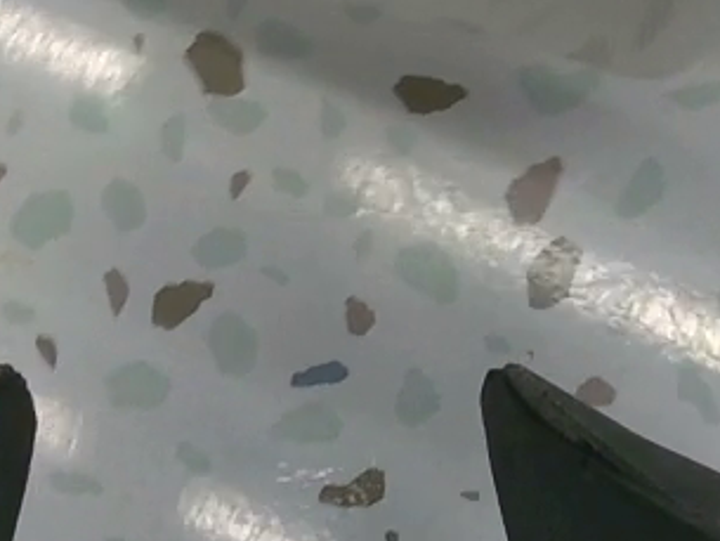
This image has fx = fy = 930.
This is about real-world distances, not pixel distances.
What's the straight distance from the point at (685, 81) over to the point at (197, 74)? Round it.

14 centimeters

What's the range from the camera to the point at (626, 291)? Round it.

26 centimeters

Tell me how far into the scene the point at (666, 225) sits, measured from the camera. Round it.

26 centimeters

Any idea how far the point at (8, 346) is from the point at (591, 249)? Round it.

17 centimeters

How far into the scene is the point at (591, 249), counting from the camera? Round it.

26 centimeters

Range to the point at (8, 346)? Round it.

27 centimeters

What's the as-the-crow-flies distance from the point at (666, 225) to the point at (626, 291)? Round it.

2 centimeters

